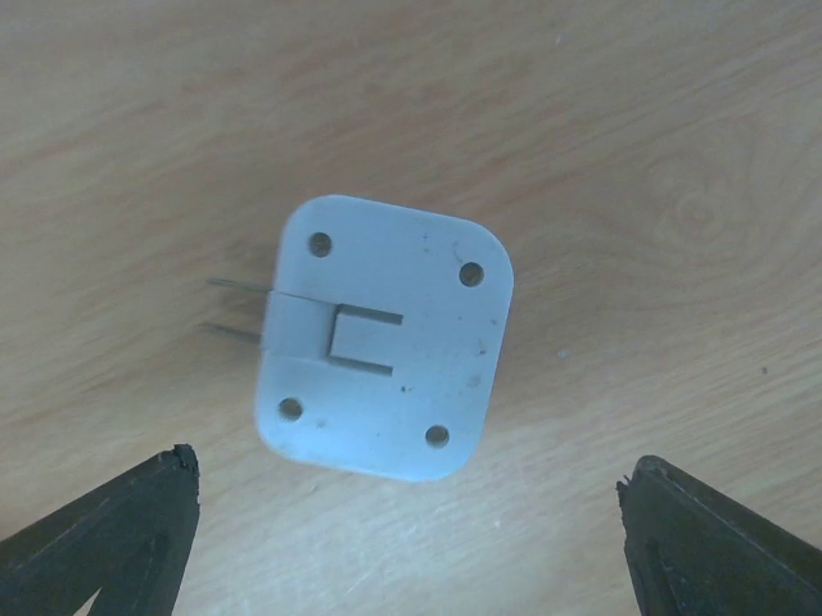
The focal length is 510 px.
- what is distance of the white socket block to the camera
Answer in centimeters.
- 11.8 centimetres
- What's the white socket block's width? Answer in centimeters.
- 5.6 centimetres
